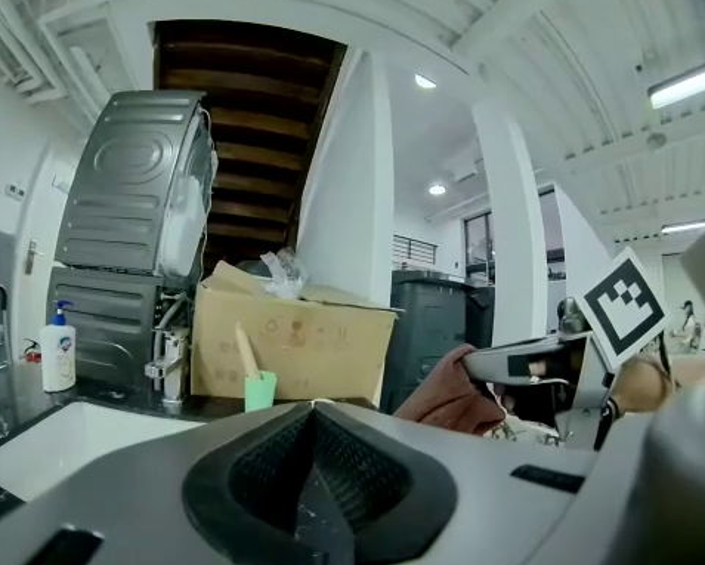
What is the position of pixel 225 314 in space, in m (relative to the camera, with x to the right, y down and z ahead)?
(-0.290, 0.073, 0.458)

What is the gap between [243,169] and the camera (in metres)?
1.672

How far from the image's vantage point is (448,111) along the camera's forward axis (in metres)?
3.488

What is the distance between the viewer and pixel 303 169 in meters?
1.756

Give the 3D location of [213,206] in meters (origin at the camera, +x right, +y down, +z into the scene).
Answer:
(-1.288, -0.745, 1.809)

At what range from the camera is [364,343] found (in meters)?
0.602

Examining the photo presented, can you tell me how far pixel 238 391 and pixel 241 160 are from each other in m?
1.764

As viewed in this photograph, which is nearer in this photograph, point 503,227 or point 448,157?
point 503,227

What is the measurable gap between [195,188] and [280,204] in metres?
1.335

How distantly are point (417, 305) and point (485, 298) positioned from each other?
0.650 metres

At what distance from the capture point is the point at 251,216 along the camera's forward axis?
1.966 m

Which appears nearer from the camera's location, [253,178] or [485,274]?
[253,178]

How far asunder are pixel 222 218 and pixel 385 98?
1.787 m

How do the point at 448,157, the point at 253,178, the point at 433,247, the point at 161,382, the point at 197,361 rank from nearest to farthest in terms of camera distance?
the point at 197,361, the point at 161,382, the point at 253,178, the point at 448,157, the point at 433,247

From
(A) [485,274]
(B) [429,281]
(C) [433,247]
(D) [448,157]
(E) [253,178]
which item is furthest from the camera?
(C) [433,247]

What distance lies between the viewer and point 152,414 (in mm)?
298

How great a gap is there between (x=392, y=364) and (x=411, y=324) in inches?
8.79

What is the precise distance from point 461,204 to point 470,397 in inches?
279.89

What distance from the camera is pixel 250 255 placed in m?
2.325

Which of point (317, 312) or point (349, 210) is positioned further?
point (349, 210)

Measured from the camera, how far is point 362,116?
111.4cm

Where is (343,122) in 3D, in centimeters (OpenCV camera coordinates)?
(-2.6, -114.9, 142.8)

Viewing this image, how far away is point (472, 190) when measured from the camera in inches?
221.76
